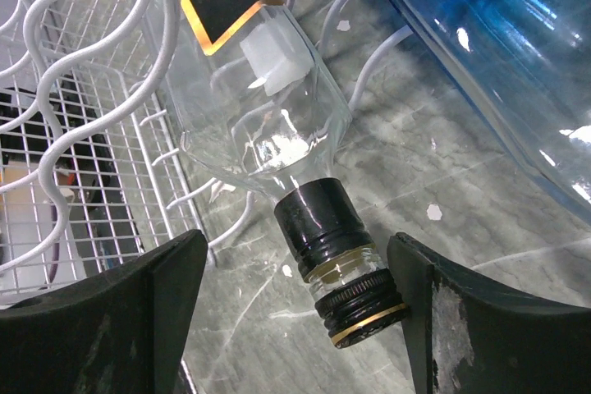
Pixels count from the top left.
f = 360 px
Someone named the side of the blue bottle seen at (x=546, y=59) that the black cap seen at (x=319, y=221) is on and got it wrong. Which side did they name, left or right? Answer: Right.
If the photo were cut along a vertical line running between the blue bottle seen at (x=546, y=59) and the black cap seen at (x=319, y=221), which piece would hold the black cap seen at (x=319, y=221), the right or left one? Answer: Left.
